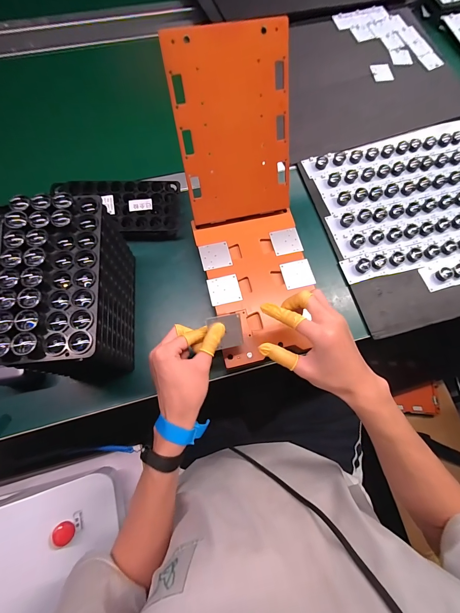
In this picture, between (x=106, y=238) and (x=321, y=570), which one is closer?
(x=321, y=570)

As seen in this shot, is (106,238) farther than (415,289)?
No

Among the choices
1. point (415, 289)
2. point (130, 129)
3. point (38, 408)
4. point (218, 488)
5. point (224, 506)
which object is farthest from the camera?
point (130, 129)

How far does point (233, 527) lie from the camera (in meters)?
0.263

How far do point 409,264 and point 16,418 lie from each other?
26.23 inches

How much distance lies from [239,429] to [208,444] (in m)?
0.074

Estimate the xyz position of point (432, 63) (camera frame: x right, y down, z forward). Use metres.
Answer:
(0.451, -0.541, 0.646)

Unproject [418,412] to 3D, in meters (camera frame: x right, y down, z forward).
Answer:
(0.575, 0.322, 0.885)

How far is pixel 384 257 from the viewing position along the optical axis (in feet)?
1.622

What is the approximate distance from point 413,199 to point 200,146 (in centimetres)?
40.4

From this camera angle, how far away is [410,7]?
2.244ft

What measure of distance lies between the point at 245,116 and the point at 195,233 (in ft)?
0.587

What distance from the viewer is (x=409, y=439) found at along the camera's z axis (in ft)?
1.148

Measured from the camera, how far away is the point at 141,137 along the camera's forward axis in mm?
832

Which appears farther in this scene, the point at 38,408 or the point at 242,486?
the point at 38,408

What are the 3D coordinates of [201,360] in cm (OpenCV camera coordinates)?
(-3.5, 6.8, 36.0)

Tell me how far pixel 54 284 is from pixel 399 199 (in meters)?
0.579

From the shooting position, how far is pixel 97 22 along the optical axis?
2.157 ft

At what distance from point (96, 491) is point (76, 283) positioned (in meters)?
0.372

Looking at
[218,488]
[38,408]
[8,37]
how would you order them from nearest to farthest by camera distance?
[218,488] → [38,408] → [8,37]

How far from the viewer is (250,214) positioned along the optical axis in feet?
1.551

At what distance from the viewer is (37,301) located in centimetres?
29.7

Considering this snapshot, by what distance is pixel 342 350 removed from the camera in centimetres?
32.5
